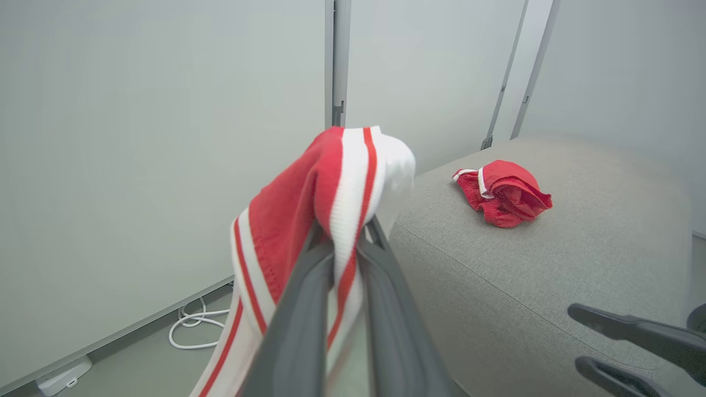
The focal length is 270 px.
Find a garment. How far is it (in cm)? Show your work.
Location: (501, 188)
Edge pixels: (481, 168), (529, 221)
Apparent span = √((529 − 481)² + (221 − 168)²) = 72 px
True span ≈ 13.8 cm
Depth = focal length × true span / apparent span = 270 × 13.8 / 72 = 51.8 cm
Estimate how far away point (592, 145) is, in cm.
95.6
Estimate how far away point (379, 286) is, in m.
0.07
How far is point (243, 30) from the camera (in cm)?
52.4
